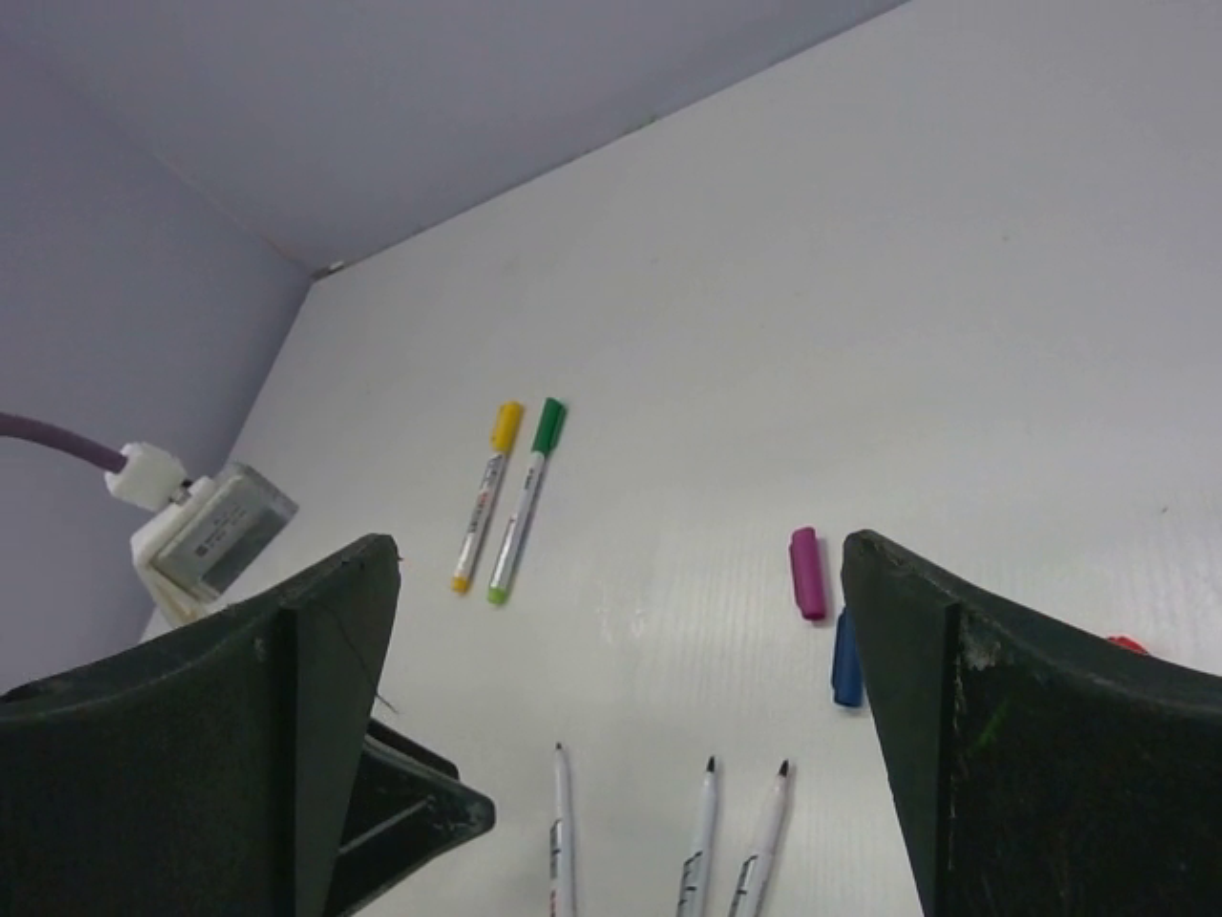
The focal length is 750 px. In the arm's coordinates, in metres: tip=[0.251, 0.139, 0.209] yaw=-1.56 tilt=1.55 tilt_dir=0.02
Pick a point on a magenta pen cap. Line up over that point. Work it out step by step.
Magenta pen cap: pixel (804, 545)
Where the gripper would land: (919, 774)
Gap right in the image ≈ -0.024 m
Gap up in the image ≈ 0.102 m
Image right, in the arm's axes = (cos(yaw), sin(yaw)) = (cos(-1.56), sin(-1.56)) = (0.011, -1.000)
Image up, in the arm's axes = (-sin(yaw), cos(yaw)) = (1.000, 0.011)
Move = gap right × image right + gap up × image up = -0.024 × (0.011, -1.000) + 0.102 × (1.000, 0.011) = (0.102, 0.025) m
Goal = tip + move = (0.251, 0.139) + (0.102, 0.025) = (0.353, 0.164) m
Distance to move = √(0.102² + 0.025²) = 0.105 m
Lined up before the move (within 0.02 m)? 0.105 ≥ 0.02, so no
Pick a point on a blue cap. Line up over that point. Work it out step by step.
Blue cap: pixel (842, 667)
Where the gripper would land: (919, 774)
Gap right in the image ≈ -0.018 m
Gap up in the image ≈ 0.043 m
Image right, in the arm's axes = (cos(yaw), sin(yaw)) = (cos(-1.56), sin(-1.56)) = (0.011, -1.000)
Image up, in the arm's axes = (-sin(yaw), cos(yaw)) = (1.000, 0.011)
Move = gap right × image right + gap up × image up = -0.018 × (0.011, -1.000) + 0.043 × (1.000, 0.011) = (0.043, 0.018) m
Goal = tip + move = (0.251, 0.139) + (0.043, 0.018) = (0.294, 0.157) m
Distance to move = √(0.043² + 0.018²) = 0.047 m
Lined up before the move (within 0.02 m)? 0.047 ≥ 0.02, so no
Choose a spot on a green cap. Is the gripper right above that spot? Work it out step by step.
Green cap: pixel (554, 411)
Where the gripper would land: (919, 774)
Gap right in the image ≈ -0.175 m
Gap up in the image ≈ 0.258 m
Image right, in the arm's axes = (cos(yaw), sin(yaw)) = (cos(-1.56), sin(-1.56)) = (0.011, -1.000)
Image up, in the arm's axes = (-sin(yaw), cos(yaw)) = (1.000, 0.011)
Move = gap right × image right + gap up × image up = -0.175 × (0.011, -1.000) + 0.258 × (1.000, 0.011) = (0.256, 0.178) m
Goal = tip + move = (0.251, 0.139) + (0.256, 0.178) = (0.507, 0.317) m
Distance to move = √(0.256² + 0.178²) = 0.312 m
Lined up (within 0.02 m)? 0.312 ≥ 0.02, so no
